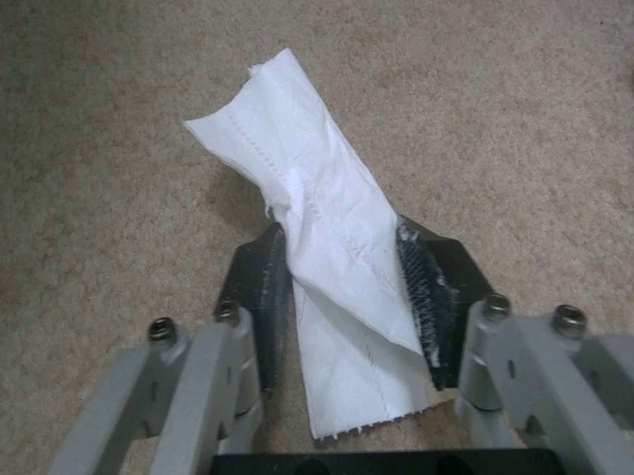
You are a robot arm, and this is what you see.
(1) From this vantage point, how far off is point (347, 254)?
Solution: 0.12 m.
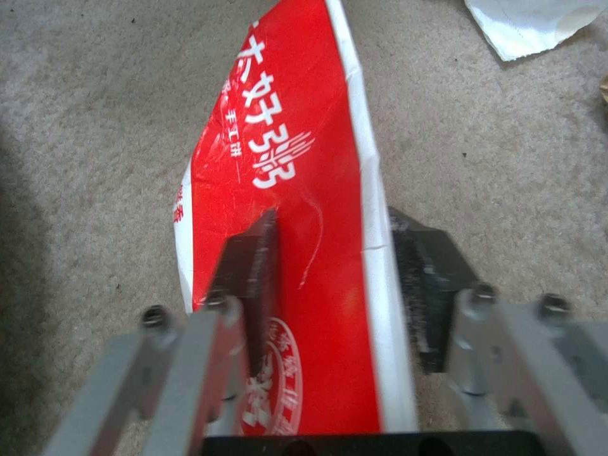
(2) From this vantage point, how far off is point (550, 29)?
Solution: 0.28 m.
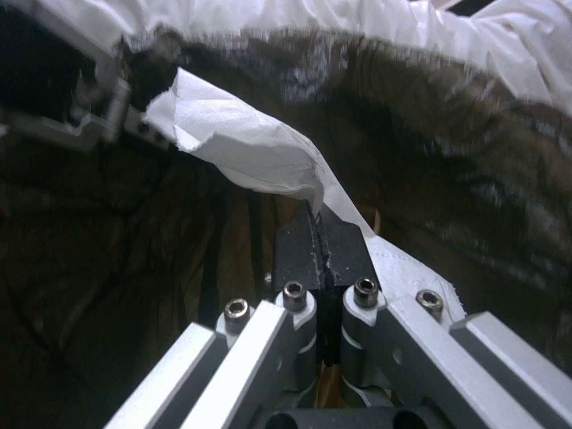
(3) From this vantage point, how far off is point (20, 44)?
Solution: 0.13 m.
